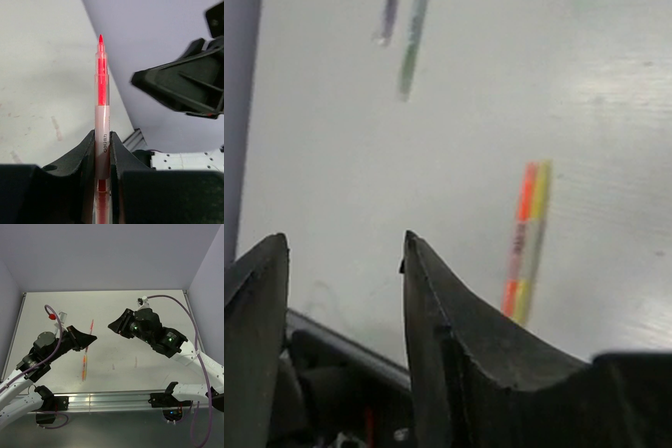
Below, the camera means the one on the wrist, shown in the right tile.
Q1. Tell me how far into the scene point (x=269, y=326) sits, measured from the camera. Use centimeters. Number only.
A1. 12.7

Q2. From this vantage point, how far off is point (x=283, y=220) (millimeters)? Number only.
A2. 699

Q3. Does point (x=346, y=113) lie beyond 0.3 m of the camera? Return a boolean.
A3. True

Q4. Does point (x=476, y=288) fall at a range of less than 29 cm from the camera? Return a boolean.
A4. False

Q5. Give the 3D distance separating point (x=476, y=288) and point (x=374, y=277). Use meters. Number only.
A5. 0.124

